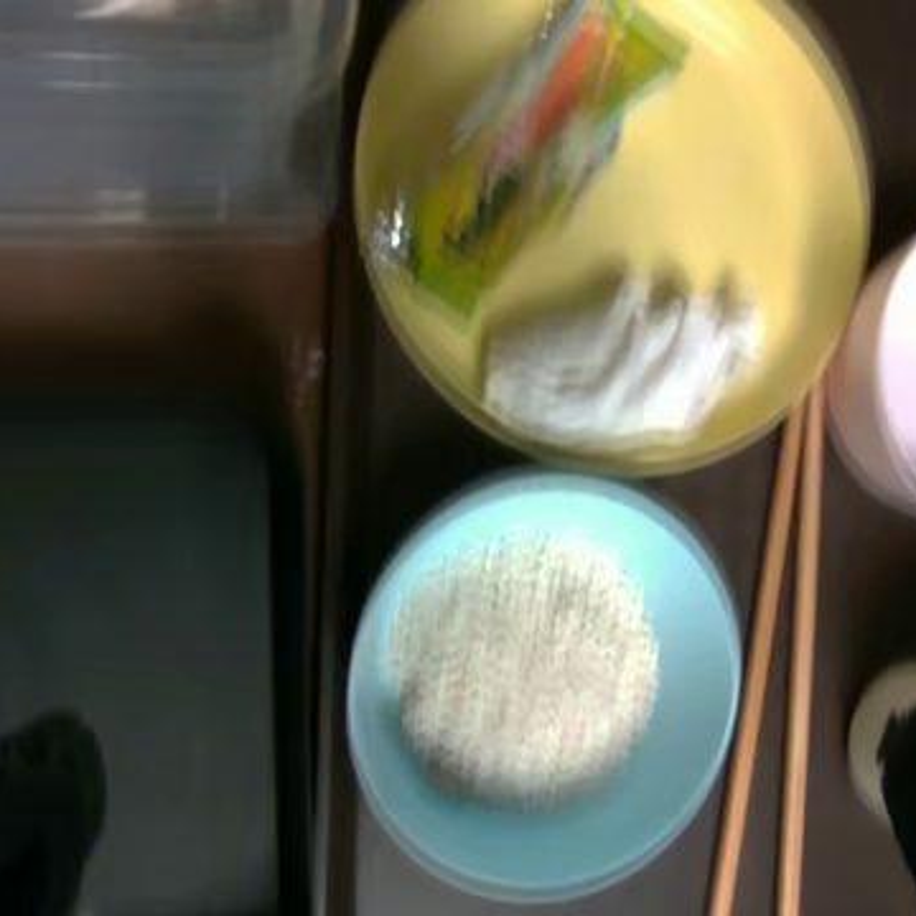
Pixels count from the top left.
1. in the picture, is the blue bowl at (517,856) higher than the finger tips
no
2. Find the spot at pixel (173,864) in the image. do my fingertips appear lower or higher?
higher
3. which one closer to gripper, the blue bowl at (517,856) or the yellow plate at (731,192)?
the blue bowl
